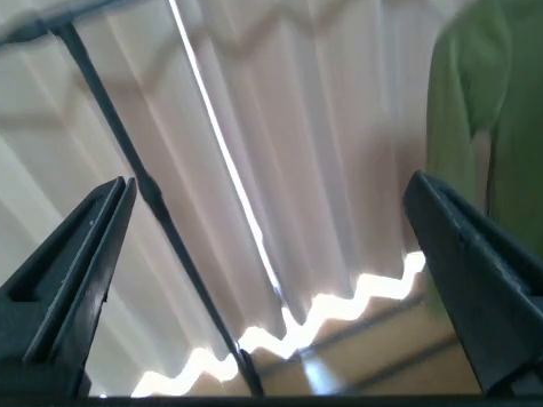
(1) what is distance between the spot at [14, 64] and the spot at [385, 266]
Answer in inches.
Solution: 44.9 inches
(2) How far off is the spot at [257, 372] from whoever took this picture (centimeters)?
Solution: 120.3 centimeters
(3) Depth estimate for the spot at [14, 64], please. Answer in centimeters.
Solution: 62.8 centimeters
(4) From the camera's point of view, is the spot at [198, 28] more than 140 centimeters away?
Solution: No
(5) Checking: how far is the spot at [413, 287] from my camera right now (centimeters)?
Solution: 129.7 centimeters
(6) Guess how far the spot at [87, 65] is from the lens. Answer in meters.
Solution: 0.502 meters
